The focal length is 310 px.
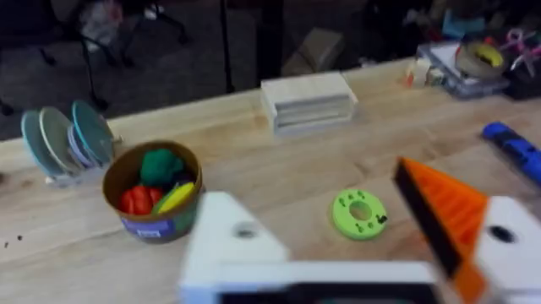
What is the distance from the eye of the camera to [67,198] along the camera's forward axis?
1.756ft

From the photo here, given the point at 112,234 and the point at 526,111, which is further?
the point at 526,111

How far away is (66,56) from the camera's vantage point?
2344 mm

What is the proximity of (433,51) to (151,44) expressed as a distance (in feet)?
7.355

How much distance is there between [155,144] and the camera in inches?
19.36

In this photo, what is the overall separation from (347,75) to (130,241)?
0.615 metres

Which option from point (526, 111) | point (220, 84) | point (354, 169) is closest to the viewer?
point (354, 169)

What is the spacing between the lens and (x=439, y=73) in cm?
75.0

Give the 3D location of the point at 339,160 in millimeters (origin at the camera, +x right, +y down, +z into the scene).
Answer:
(140, 10, 606)

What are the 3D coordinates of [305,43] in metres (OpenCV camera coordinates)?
(0.284, -0.848, 2.338)

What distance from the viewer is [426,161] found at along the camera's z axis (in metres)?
0.610

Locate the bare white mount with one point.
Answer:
(228, 236)

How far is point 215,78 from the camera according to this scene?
2224 mm

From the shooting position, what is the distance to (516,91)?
72.3 centimetres

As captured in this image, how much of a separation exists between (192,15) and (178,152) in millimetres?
2672

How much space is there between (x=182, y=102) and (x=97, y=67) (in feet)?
2.551

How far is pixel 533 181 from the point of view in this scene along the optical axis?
0.585m

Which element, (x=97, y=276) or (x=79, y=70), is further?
(x=79, y=70)
